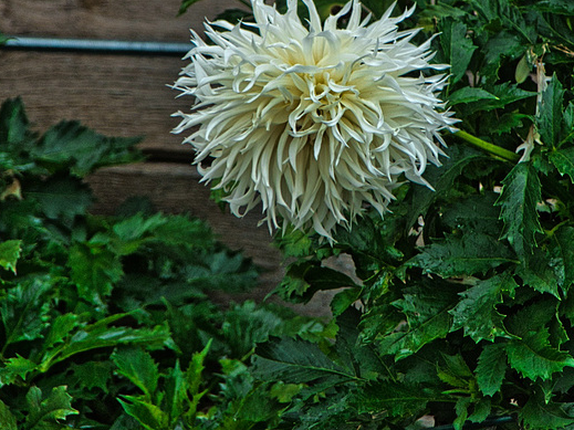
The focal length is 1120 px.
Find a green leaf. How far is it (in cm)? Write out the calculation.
Location: (105, 339)
Endpoints: (45, 352), (167, 327)
Apparent span = sqrt((167 - 45)^2 + (352 - 327)^2) = 125 px
Actual span ≈ 9.1 cm
Depth = focal length * actual span / apparent span = 1120 * 9.1 / 125 = 81.5 cm
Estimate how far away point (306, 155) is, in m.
0.617
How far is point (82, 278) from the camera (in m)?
0.876
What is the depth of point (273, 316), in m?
0.916
